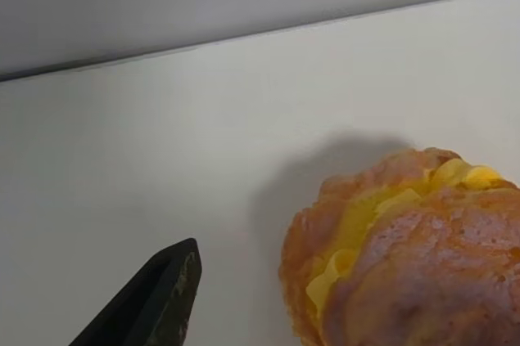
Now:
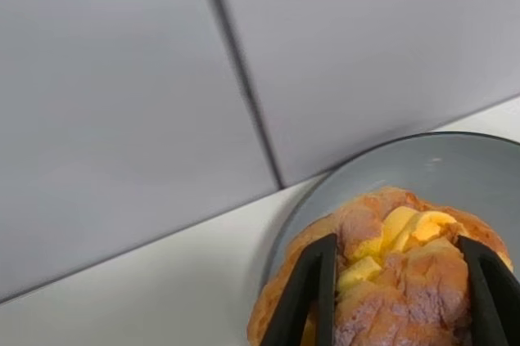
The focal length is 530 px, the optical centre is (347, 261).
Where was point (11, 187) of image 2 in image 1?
out of view
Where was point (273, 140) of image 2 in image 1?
out of view
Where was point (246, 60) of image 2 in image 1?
out of view
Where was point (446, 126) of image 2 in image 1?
out of view
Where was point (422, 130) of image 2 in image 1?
out of view
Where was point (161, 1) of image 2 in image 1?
out of view
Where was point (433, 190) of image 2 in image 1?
out of view
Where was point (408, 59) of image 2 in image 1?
out of view
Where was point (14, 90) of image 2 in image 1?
out of view
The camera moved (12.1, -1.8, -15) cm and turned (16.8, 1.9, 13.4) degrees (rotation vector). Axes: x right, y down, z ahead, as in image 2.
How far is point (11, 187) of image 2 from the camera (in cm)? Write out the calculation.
In image 1: out of view, so can't triangulate
Depth by eye ≈ 23.6 cm
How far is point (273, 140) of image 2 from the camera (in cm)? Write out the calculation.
In image 1: out of view, so can't triangulate
Depth by eye ≈ 28.9 cm
